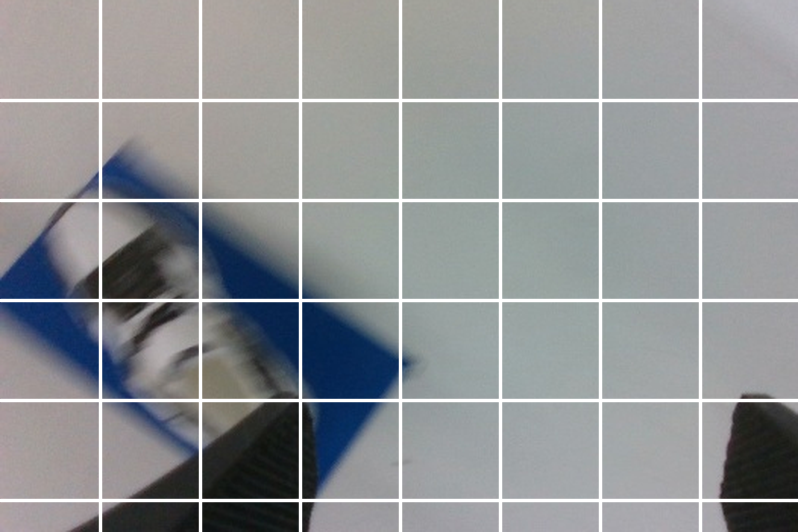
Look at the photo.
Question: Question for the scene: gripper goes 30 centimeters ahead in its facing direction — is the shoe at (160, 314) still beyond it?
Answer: No

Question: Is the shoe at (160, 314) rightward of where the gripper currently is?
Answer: No

